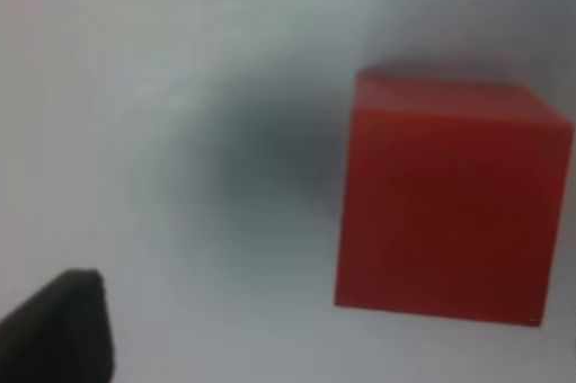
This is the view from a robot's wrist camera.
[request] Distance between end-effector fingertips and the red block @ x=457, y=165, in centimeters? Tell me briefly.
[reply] From the fingertips, the distance to the red block @ x=457, y=165 comes to 3.3 centimeters.
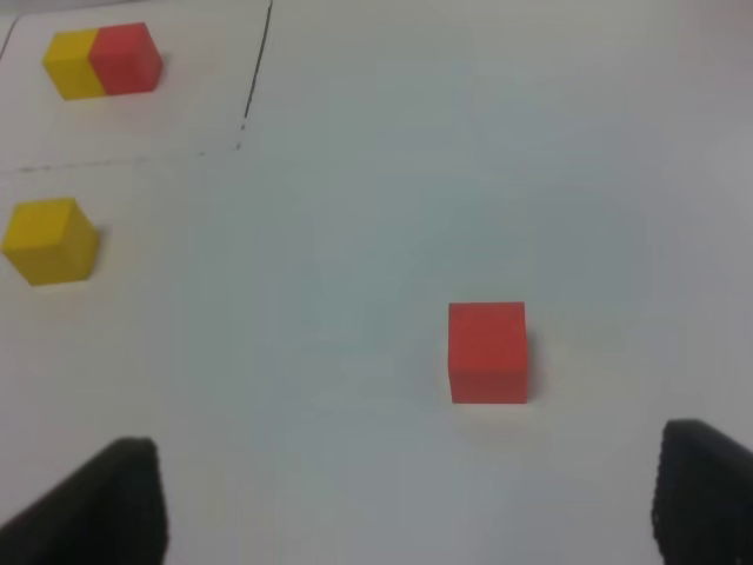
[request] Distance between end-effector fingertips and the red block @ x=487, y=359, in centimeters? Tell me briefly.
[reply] From the fingertips, the distance to the red block @ x=487, y=359 comes to 25.1 centimeters.
